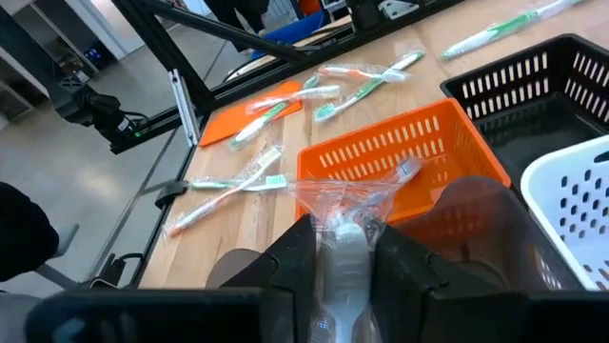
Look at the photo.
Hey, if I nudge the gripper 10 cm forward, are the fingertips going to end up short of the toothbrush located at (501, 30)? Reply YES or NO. YES.
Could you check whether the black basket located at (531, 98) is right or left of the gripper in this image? Right.
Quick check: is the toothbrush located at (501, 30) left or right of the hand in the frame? Right.
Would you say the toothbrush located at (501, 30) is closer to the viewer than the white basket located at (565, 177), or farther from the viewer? Farther.
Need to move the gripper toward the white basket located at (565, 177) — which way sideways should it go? Right.
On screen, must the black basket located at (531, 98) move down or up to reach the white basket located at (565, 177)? Down.
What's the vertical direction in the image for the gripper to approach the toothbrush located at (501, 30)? Up.
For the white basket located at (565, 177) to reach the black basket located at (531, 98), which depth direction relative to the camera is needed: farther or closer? Farther.
